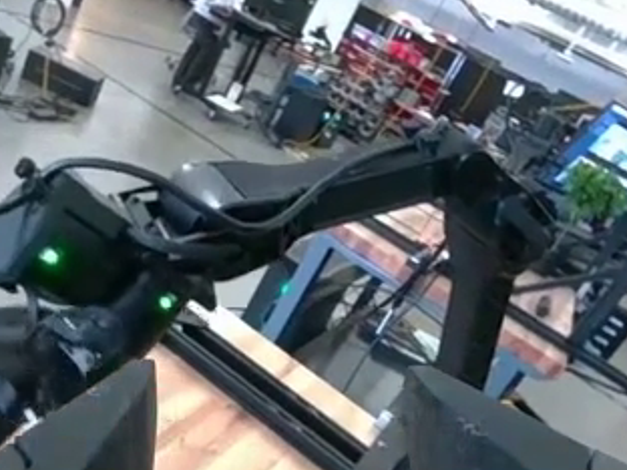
What depth would a depth sensor at the camera report for point (x=370, y=95)?
Options: 11.67 m | 5.62 m
5.62 m
Between point (x=115, y=25) and point (x=17, y=63), what's closest to the camera?
Options: point (x=17, y=63) | point (x=115, y=25)
point (x=17, y=63)
State how much farther from the camera point (x=262, y=23) is than point (x=617, y=284).
Options: 3.71 m | 0.77 m | 1.69 m | 0.35 m
3.71 m
